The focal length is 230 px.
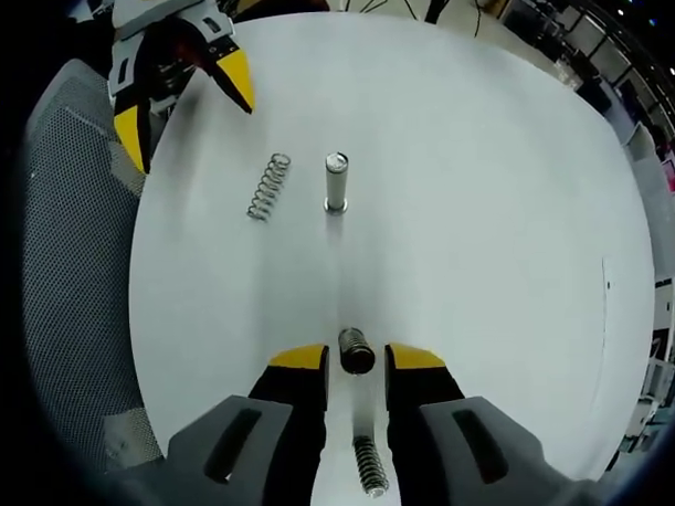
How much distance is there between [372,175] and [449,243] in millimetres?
80

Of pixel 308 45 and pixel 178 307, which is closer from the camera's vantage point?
pixel 178 307

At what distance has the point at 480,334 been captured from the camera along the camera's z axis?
0.15 m

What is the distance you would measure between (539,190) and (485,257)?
129mm

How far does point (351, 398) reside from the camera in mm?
141

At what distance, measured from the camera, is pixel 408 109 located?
0.632ft

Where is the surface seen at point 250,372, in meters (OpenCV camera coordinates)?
(-0.062, 0.085, 0.143)

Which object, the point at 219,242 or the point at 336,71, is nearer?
the point at 219,242

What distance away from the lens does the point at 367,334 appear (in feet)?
0.49

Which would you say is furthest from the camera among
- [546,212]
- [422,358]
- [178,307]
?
[546,212]

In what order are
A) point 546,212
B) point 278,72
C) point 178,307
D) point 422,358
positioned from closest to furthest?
point 422,358 → point 178,307 → point 546,212 → point 278,72

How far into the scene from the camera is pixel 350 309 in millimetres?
154

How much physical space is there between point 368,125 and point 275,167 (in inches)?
3.58

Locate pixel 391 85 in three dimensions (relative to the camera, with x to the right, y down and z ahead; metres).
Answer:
(0.056, -0.180, 0.200)

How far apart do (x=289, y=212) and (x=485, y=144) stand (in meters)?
0.21

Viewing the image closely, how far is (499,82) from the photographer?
0.22m

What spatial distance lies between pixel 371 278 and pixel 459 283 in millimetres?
68

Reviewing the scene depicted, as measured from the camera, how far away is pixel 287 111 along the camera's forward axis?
0.619ft

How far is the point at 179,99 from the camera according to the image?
0.652ft

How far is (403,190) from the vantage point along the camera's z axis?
0.17 metres

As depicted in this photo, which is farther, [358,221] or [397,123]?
[397,123]

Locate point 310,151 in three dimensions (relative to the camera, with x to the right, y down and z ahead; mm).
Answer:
(-22, -82, 179)

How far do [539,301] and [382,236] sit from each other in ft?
0.56
